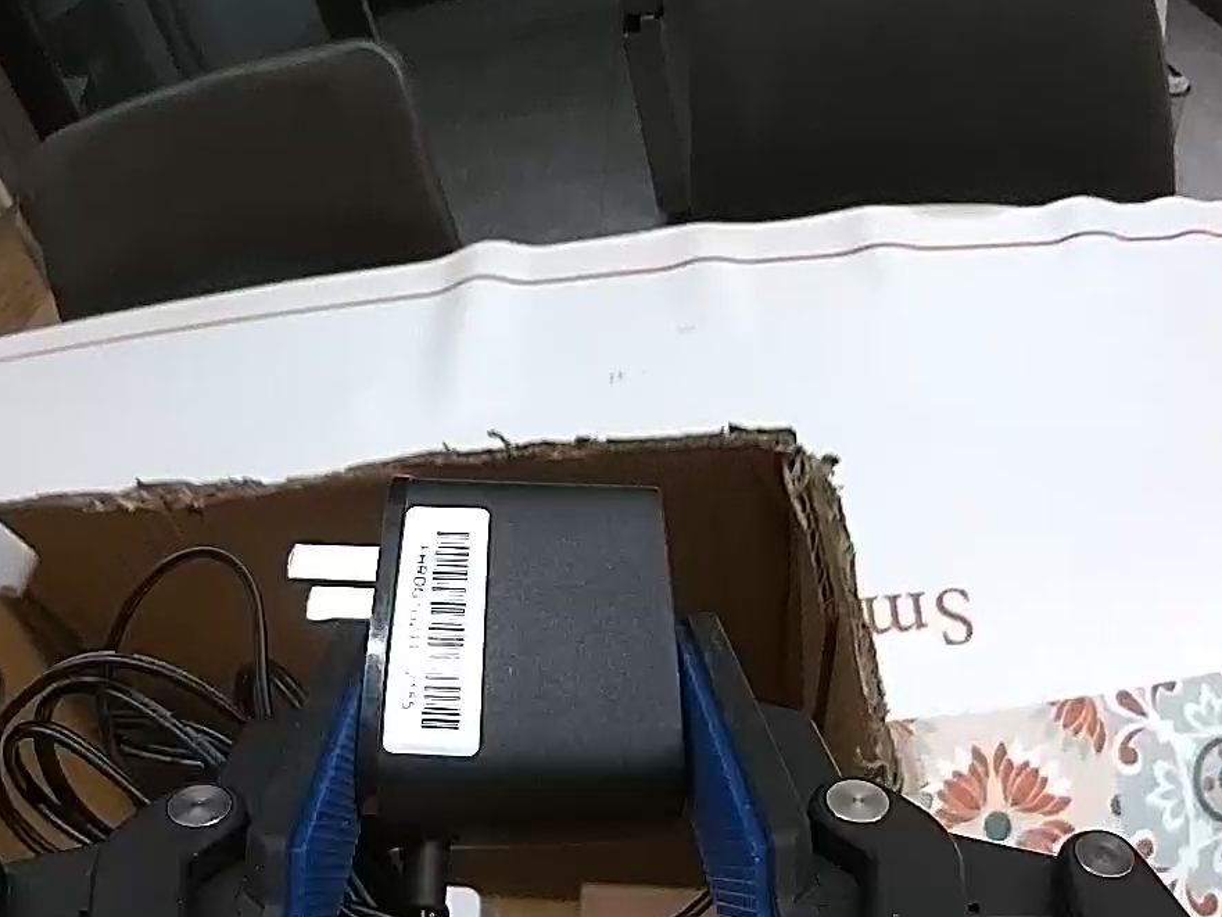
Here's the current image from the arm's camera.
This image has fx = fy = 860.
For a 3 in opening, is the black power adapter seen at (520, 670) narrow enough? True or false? true
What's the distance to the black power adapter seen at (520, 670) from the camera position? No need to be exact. 4 in
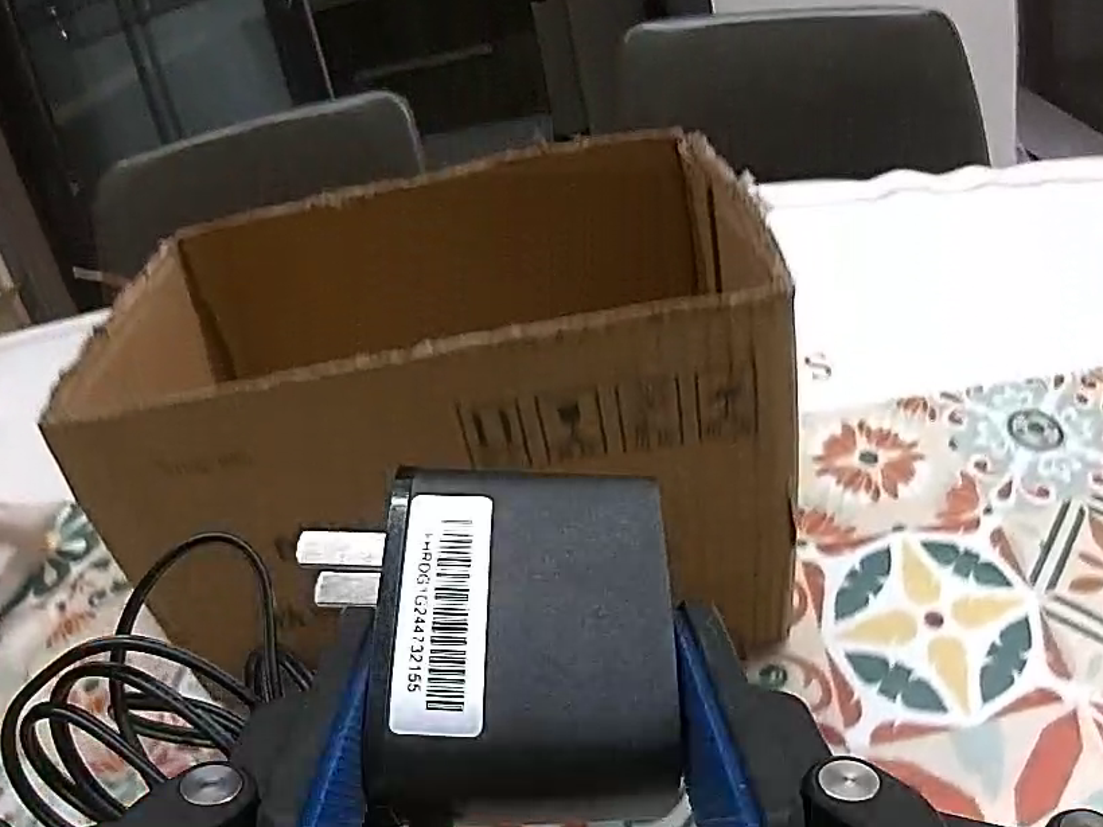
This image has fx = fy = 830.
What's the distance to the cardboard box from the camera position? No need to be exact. 14 in
